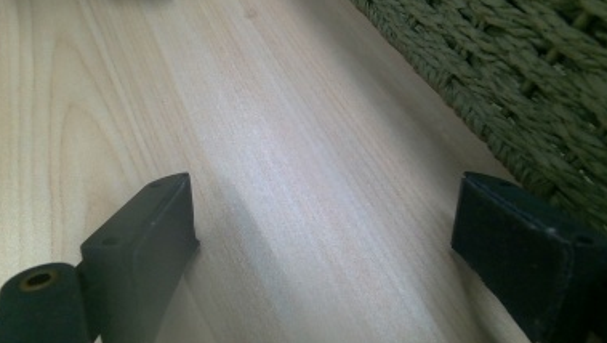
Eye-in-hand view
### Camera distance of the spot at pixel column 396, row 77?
13.6 centimeters

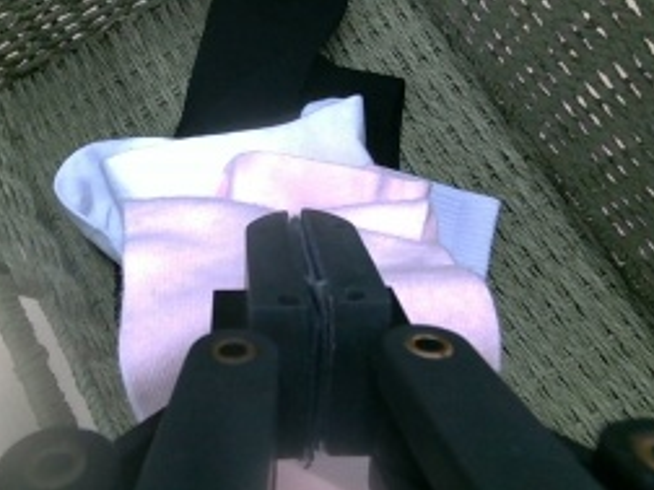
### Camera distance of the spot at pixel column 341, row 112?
29.1 centimeters

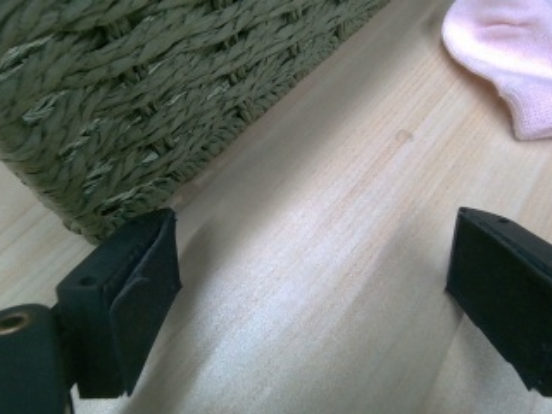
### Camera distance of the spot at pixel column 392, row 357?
9.7 centimeters

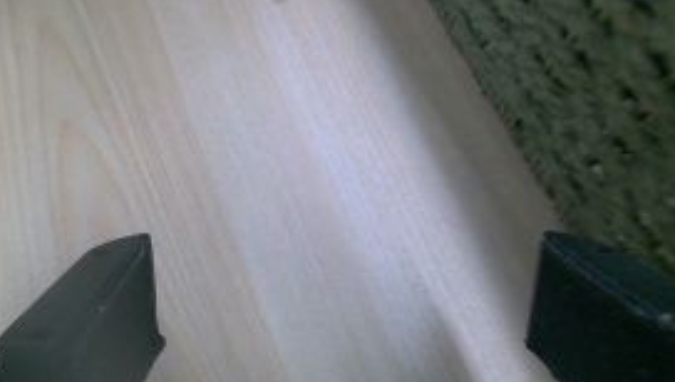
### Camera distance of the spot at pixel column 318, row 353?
14.1 centimeters

